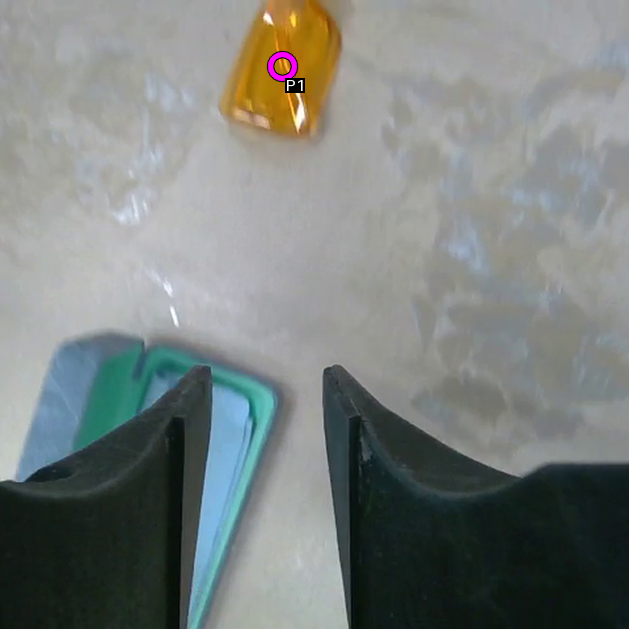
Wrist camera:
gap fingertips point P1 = 15.4 cm
